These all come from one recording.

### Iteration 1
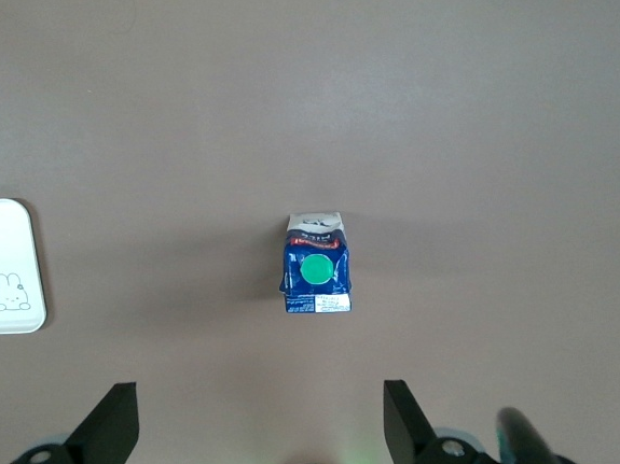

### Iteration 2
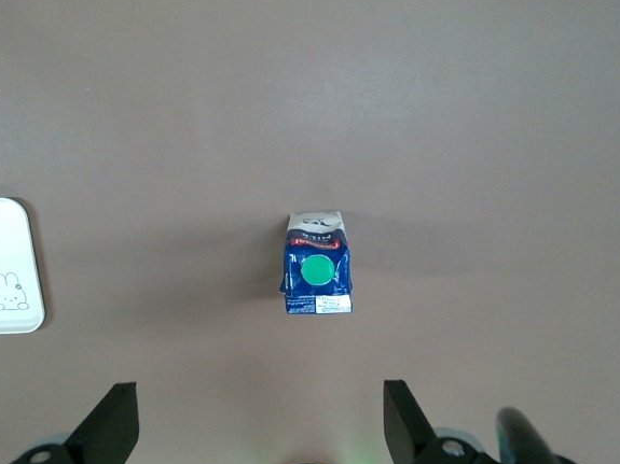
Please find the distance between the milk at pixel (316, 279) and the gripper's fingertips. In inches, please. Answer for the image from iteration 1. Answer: 11.1
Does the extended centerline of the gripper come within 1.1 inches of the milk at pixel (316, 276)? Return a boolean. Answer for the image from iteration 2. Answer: false

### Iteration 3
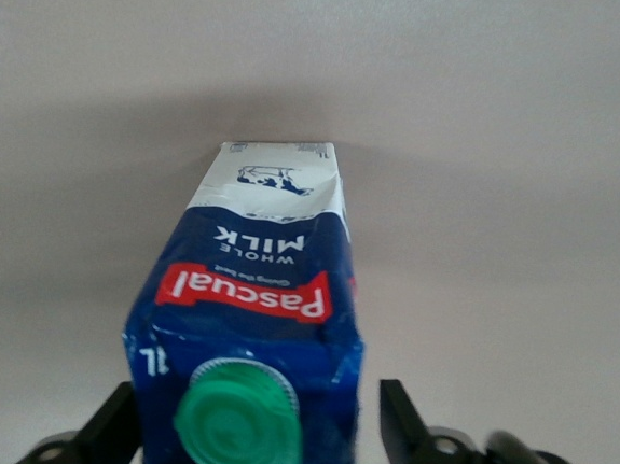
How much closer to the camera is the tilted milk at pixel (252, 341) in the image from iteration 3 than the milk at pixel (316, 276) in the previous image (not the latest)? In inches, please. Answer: 12.6
